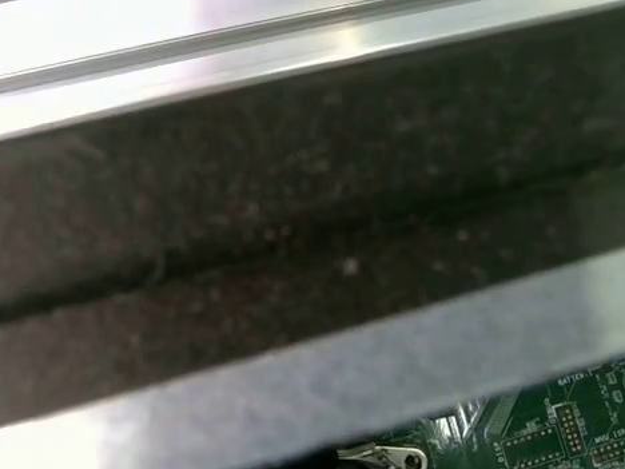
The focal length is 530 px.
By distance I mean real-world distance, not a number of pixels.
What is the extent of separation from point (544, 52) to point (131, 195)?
0.024m

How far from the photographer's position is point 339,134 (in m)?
0.028

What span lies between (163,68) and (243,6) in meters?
0.042

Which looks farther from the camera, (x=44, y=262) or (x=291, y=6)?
(x=291, y=6)

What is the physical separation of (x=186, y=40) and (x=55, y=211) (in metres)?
0.198

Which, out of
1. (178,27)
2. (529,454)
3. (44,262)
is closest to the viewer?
(44,262)

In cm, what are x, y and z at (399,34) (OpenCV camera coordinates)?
(3.6, -8.3, 22.1)

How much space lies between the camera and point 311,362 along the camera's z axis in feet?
0.090

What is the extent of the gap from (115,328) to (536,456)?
7.41 inches

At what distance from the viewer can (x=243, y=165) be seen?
28mm

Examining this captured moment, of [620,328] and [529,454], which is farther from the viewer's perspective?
[529,454]

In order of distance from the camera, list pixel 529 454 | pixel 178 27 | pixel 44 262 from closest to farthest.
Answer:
pixel 44 262 < pixel 529 454 < pixel 178 27

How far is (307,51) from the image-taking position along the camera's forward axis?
21.3cm

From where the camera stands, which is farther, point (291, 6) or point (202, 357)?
point (291, 6)

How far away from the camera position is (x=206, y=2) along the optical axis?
0.208 metres

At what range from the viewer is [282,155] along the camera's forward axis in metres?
0.028

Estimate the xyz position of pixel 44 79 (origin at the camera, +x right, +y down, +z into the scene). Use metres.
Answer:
(-0.103, -0.060, 0.194)

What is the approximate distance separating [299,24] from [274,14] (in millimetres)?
11

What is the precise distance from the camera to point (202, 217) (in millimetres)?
27

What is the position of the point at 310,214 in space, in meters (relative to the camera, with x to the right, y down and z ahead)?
(0.000, -0.001, 0.028)

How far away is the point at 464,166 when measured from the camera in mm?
30

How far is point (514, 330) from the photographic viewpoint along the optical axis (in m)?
0.029
